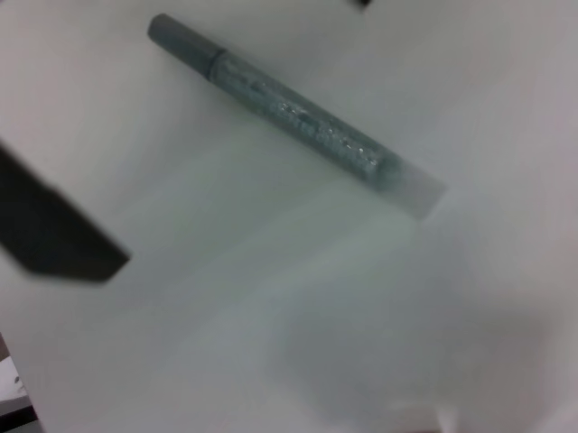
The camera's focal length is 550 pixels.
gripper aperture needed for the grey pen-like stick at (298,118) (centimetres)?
The grey pen-like stick at (298,118) measures 1.4 centimetres across.

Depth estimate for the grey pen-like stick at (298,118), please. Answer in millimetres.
The distance between the lens and the grey pen-like stick at (298,118) is 199 millimetres.

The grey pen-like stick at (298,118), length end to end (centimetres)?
Taking its longest dimension, the grey pen-like stick at (298,118) measures about 13.1 centimetres.

